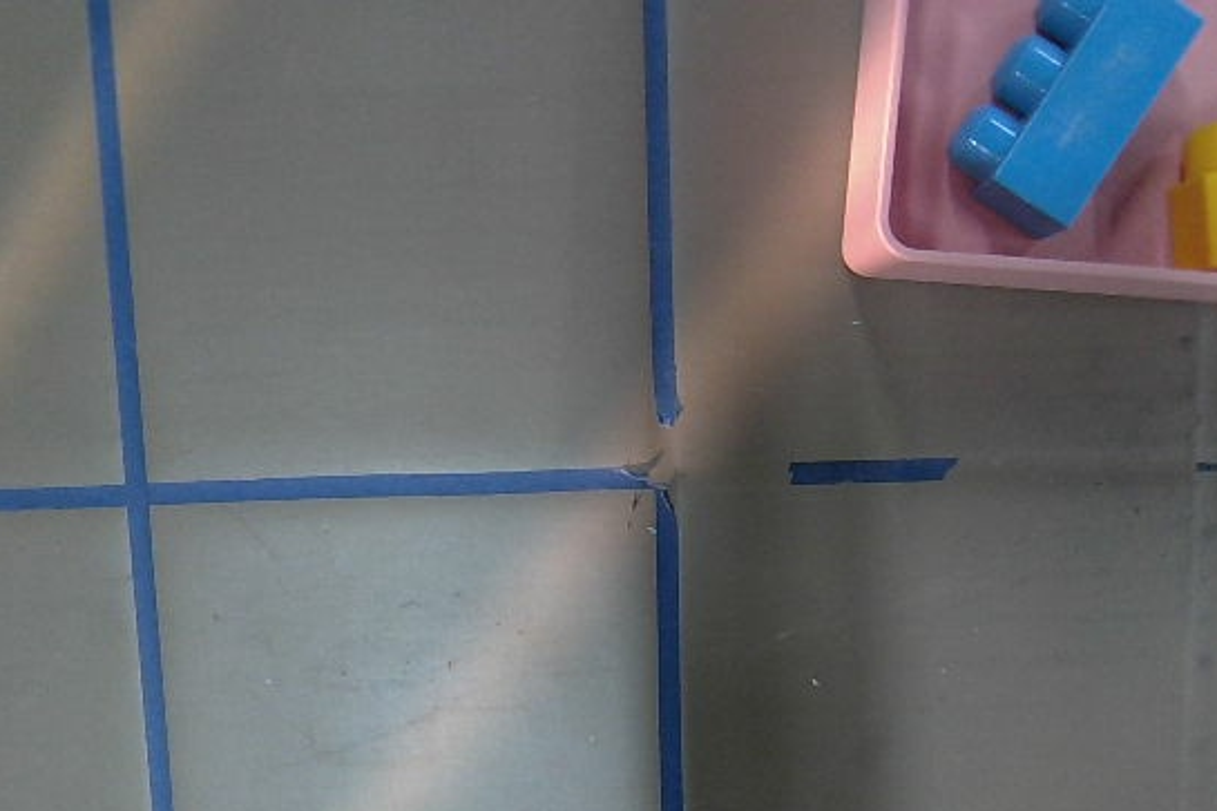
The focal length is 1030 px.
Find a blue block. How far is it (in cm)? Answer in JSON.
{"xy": [1077, 88], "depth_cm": 41.1}
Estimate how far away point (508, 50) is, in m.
0.448
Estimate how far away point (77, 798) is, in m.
0.490
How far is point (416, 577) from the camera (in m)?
0.475
